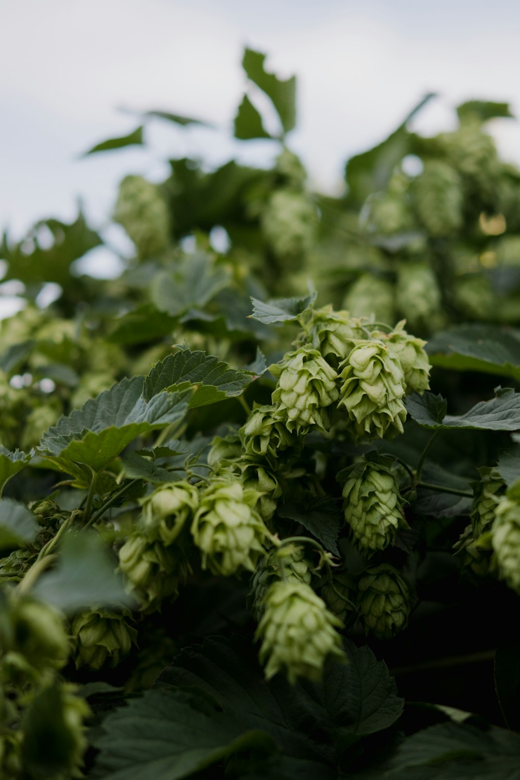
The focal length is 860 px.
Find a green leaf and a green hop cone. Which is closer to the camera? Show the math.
Green leaf: at (110, 424), depth ≈ 38.7 cm
Green hop cone: at (229, 527), depth ≈ 31.4 cm
Compare the depths: 31.4 < 38.7
Answer: green hop cone
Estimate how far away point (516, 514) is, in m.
0.306
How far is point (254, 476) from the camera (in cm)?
36.4
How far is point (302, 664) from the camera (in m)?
0.299
